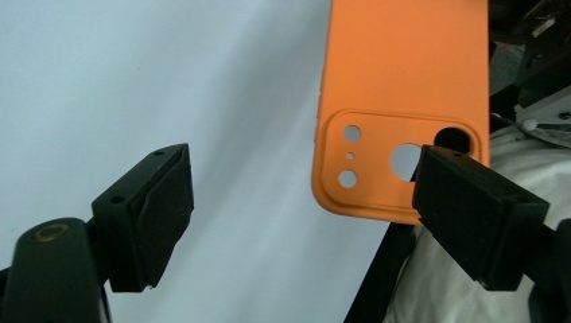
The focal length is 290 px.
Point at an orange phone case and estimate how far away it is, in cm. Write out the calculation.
Location: (406, 78)
Edges: (318, 112), (488, 112)
Apparent span = 488 − 318 = 170 px
Physical span ≈ 7.5 cm
Distance from the camera = focal length × physical span / apparent span = 290 × 7.5 / 170 = 12.8 cm
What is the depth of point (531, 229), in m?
0.07
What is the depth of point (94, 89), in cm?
23.2
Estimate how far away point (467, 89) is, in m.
0.13
